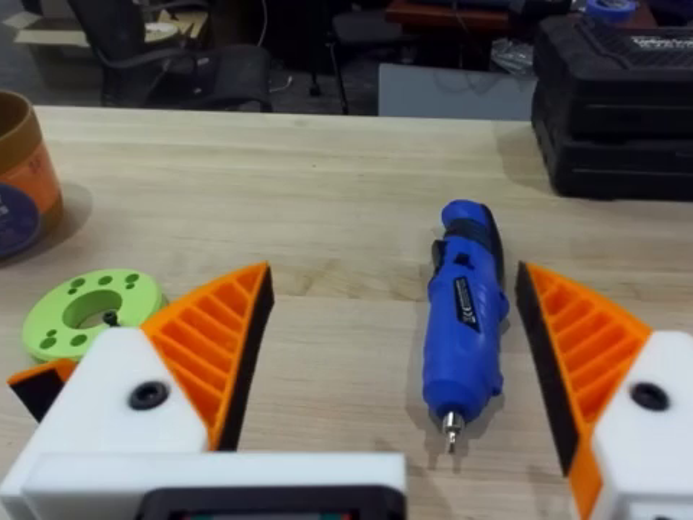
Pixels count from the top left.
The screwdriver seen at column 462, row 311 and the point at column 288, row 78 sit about 280.1 cm from each other.
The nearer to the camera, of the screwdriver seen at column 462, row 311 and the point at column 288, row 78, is the screwdriver seen at column 462, row 311.
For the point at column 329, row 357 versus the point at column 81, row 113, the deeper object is the point at column 81, row 113.
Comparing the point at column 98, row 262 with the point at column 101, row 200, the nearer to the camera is the point at column 98, row 262.
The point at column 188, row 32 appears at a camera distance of 262.6 cm.
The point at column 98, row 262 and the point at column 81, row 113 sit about 31.0 cm from each other.
